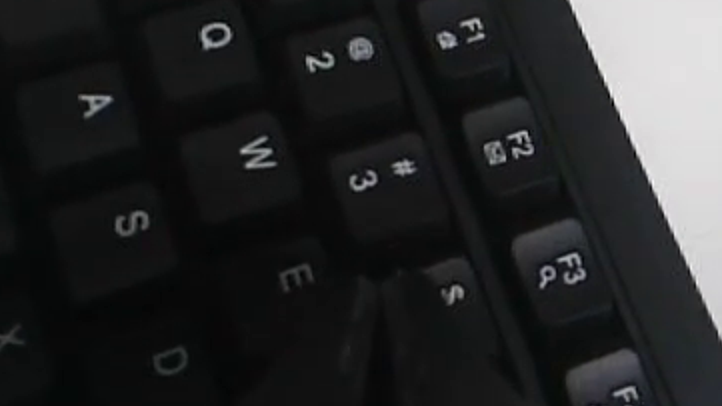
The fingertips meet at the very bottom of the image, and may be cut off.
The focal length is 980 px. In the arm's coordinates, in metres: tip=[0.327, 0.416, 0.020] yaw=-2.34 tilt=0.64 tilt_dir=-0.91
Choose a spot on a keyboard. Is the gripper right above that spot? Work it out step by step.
Keyboard: pixel (79, 97)
Going straight down, the gripper lands at: (364, 399)
Error right in the image ≈ -0.041 m
Error up in the image ≈ 0.041 m
Image right, in the arm's axes = (cos(yaw), sin(yaw)) = (cos(-2.34), sin(-2.34)) = (-0.696, -0.718)
Image up, in the arm's axes = (-sin(yaw), cos(yaw)) = (0.718, -0.696)
Move = error right × image right + error up × image up = -0.041 × (-0.696, -0.718) + 0.041 × (0.718, -0.696) = (0.058, 0.001) m
Goal = tip + move = (0.327, 0.416) + (0.058, 0.001) = (0.385, 0.417) m
Length of the move = √(0.058² + 0.001²) = 0.058 m
Lined up (within 0.02 m)? 0.058 ≥ 0.02, so no
